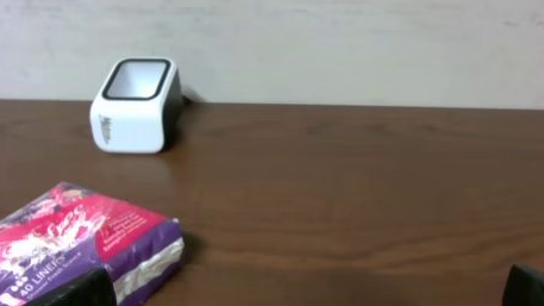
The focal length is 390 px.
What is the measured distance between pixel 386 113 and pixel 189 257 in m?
0.365

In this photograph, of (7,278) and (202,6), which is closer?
(7,278)

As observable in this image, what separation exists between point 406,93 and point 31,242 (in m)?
0.501

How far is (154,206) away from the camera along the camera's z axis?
393mm

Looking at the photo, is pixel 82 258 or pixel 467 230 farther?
pixel 467 230

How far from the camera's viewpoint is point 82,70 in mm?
620

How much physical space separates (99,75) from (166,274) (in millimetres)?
427

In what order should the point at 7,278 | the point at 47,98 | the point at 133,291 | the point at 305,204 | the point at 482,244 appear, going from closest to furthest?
the point at 7,278
the point at 133,291
the point at 482,244
the point at 305,204
the point at 47,98

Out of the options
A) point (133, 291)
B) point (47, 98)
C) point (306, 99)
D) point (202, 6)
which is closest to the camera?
point (133, 291)

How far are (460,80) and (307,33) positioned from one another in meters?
0.237

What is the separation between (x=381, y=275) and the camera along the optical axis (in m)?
0.300

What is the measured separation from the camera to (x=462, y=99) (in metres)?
0.571

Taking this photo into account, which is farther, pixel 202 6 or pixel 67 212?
pixel 202 6

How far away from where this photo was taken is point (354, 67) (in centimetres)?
56.6

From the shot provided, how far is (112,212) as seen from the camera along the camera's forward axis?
0.956 feet

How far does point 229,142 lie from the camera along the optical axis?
502mm

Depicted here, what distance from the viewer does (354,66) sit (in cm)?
56.6

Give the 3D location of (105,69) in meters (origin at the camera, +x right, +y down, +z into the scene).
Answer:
(-0.253, -0.127, 0.614)

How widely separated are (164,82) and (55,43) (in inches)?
9.30

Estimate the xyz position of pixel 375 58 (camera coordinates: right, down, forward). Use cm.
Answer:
(15.2, -13.7, 55.6)

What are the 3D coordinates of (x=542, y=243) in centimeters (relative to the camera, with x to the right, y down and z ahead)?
(24.0, 8.0, 32.0)

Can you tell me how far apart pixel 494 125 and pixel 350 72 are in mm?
218

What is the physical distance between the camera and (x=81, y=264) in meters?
0.247
